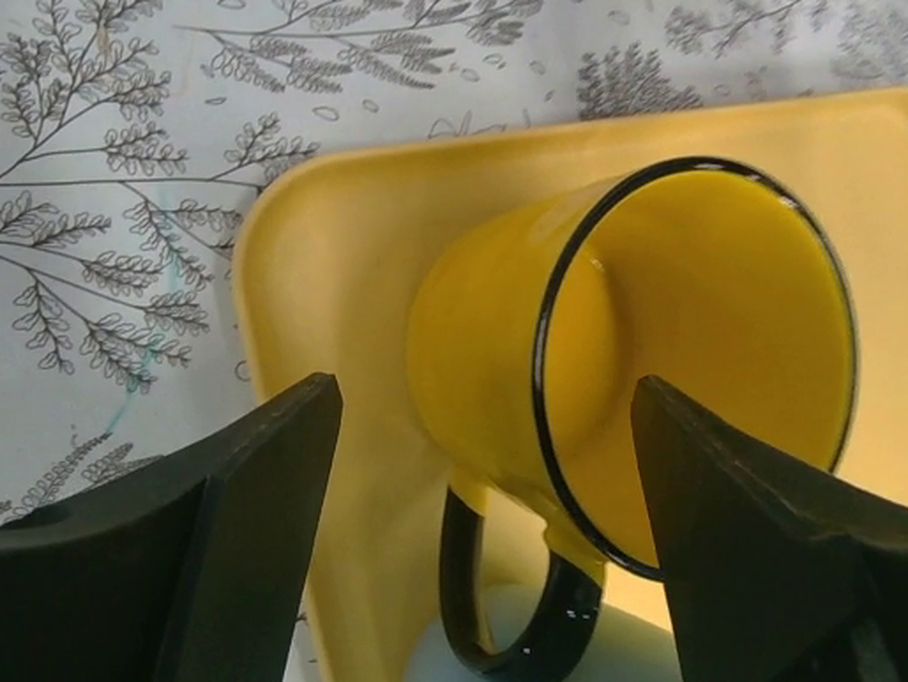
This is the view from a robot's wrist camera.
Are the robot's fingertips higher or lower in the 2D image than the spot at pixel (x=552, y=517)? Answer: Higher
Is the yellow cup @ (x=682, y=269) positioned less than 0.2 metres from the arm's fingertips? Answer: Yep
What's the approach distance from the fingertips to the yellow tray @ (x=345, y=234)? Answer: 5.7 centimetres
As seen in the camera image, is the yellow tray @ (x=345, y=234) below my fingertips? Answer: Nope
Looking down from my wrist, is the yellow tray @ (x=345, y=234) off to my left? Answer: Yep
